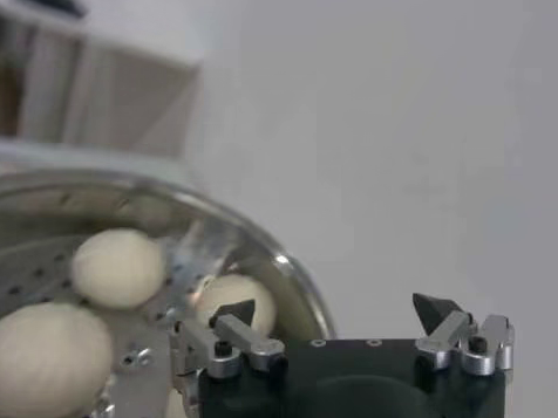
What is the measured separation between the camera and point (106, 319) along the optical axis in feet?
1.12

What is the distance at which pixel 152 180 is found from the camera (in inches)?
15.69

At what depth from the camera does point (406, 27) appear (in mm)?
493

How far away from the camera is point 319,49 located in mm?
605

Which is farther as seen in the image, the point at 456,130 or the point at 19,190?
the point at 456,130

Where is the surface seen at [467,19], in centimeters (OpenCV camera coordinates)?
(22.5, -22.7, 44.1)

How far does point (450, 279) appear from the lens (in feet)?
1.47

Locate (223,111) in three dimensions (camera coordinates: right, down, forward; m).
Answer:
(-0.110, -0.196, 0.800)

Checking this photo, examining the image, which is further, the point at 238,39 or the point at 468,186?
the point at 238,39

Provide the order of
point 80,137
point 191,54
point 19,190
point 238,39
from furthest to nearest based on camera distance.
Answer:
1. point 80,137
2. point 191,54
3. point 238,39
4. point 19,190

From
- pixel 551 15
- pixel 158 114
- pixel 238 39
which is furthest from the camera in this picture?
pixel 158 114

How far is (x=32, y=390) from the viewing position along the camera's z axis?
0.800 ft

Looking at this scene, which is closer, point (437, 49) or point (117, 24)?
point (437, 49)

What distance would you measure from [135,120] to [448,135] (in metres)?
0.91

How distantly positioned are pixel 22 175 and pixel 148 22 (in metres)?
0.72

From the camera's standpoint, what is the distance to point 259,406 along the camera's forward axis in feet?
0.42

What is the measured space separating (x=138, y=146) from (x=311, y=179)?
0.67m

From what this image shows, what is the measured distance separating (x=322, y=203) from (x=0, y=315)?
41.2 cm

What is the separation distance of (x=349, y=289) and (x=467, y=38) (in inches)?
14.38

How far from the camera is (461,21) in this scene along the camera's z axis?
1.461 feet

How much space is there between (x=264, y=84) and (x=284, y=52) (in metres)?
0.07

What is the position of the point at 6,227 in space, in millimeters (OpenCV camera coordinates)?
(-222, 16, 339)

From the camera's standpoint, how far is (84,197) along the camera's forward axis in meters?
0.37
